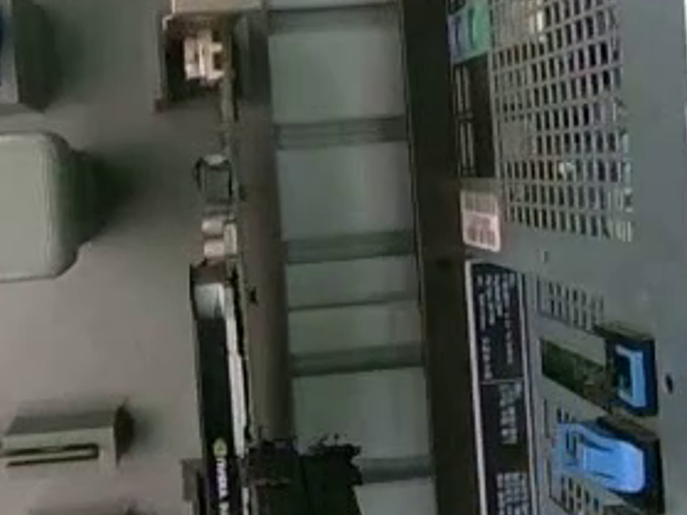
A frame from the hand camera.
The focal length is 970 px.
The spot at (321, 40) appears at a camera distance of 13 inches.
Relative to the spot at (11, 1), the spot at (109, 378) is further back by 2 inches.
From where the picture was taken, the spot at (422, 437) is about 14 inches away.
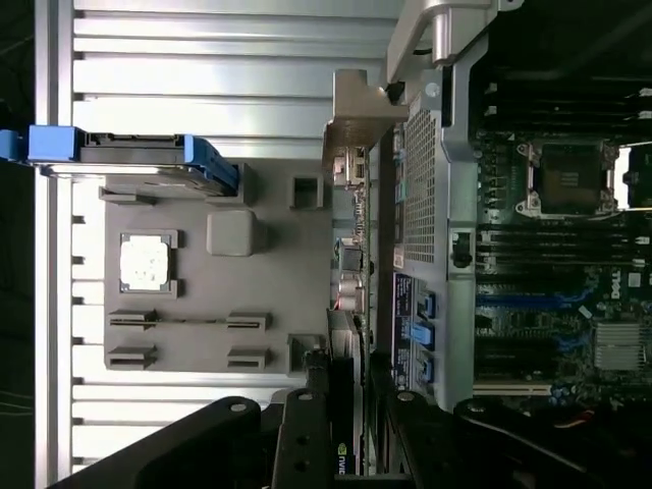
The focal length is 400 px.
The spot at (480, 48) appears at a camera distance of 9 inches.
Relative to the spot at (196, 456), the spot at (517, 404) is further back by 11 inches.
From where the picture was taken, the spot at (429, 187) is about 10 inches away.
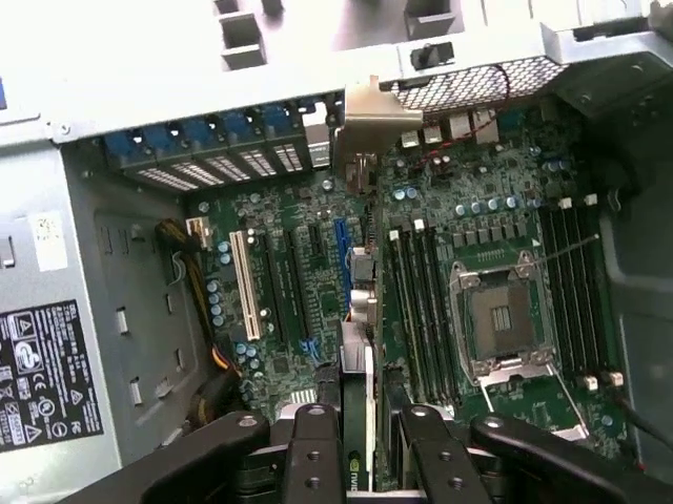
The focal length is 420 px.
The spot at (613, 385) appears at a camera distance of 13 inches.
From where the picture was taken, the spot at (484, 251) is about 13 inches away.
